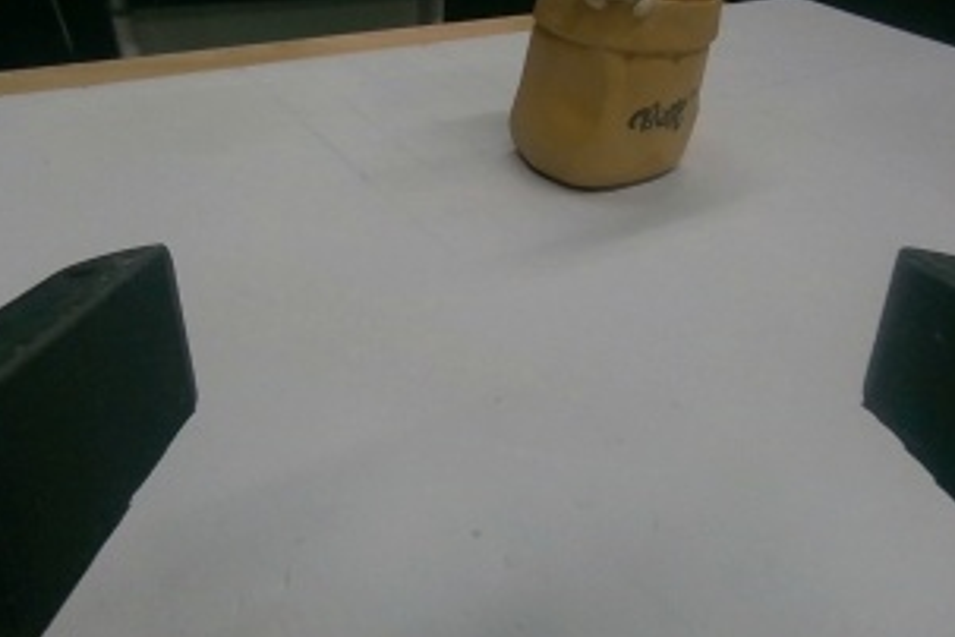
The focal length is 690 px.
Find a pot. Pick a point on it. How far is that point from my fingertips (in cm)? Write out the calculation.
Where the fingertips would meet: pixel (526, 283), depth ≈ 10.8 cm
Pot: pixel (616, 83), depth ≈ 27.0 cm
Forward = object depth - fingertip depth = 27.0 - 10.8 = 16.2 cm
Right of the fingertips ≈ 4.3 cm
Down from the fingertips ≈ -8.6 cm
Distance = sqrt(forward^2 + right^2 + down^2) = sqrt(16.2^2 + 4.3^2 + (-8.6)^2) = 18.8 cm
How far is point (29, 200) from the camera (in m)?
0.254
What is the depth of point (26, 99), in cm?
32.6
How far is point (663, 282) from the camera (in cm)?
24.6
